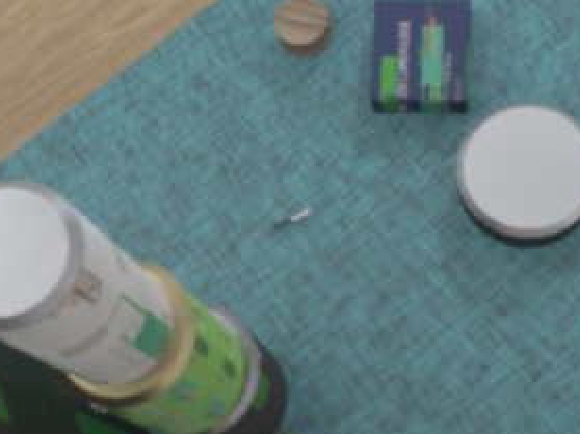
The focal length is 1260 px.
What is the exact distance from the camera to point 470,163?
759 millimetres

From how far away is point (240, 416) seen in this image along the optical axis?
0.666 m

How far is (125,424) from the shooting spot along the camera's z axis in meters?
0.723

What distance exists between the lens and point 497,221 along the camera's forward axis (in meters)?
0.747

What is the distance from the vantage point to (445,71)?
78.9 cm

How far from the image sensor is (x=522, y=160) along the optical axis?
754mm

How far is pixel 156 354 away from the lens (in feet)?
1.771
